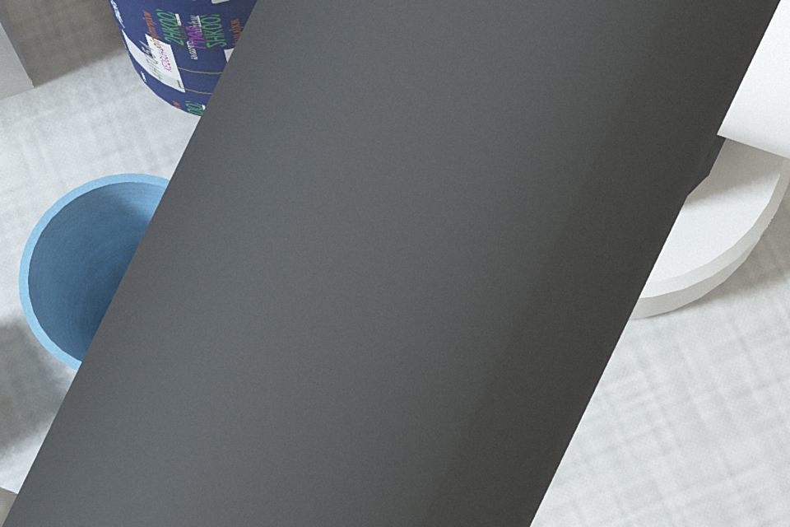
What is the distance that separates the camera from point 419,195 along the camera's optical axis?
24.1cm

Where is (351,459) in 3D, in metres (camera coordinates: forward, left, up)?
(0.240, 0.006, -0.028)

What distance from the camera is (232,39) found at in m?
0.583

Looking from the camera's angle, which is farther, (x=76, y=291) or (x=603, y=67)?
(x=76, y=291)

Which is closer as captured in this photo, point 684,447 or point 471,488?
point 471,488

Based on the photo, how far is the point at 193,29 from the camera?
573 mm

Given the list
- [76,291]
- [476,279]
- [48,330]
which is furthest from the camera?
[76,291]

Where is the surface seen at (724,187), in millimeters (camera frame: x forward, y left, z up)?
(607, -117, 27)

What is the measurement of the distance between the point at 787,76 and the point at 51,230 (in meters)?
0.243

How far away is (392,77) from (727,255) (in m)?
0.378

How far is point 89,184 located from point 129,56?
113 millimetres

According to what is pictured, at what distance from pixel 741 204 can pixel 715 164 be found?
17 mm

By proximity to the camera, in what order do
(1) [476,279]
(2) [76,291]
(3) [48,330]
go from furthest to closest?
(2) [76,291]
(3) [48,330]
(1) [476,279]

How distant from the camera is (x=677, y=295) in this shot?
0.606 metres

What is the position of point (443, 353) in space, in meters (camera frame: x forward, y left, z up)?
(0.243, -0.007, -0.013)

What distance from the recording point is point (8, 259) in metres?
0.637

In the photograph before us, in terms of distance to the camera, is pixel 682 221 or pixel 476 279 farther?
pixel 682 221

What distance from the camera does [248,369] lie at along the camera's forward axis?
241mm

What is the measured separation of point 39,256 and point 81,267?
0.112 ft

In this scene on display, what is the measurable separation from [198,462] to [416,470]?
31 mm

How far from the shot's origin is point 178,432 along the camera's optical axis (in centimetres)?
24.3

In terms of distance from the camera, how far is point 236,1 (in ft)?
1.830

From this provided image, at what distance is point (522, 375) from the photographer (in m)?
0.249
